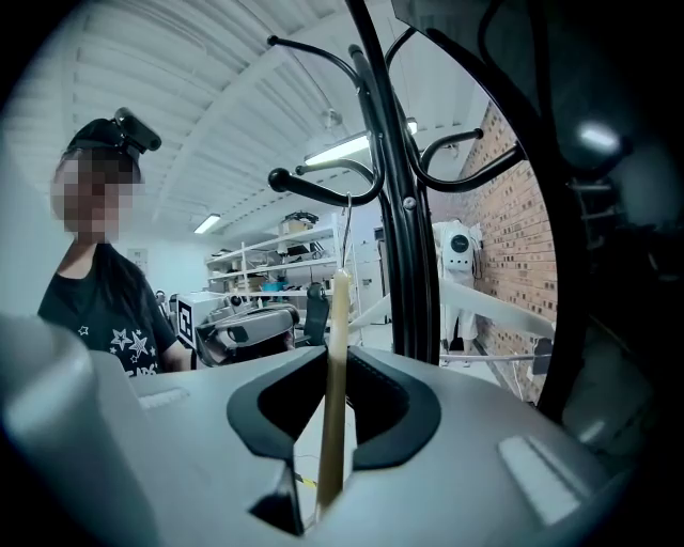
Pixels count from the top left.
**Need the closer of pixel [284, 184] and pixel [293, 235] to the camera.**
pixel [284, 184]

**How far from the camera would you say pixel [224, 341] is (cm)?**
16

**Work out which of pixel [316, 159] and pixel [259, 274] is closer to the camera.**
pixel [316, 159]

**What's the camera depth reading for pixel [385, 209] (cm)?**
16

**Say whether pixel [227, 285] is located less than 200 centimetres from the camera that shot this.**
No

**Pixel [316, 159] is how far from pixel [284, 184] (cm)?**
158

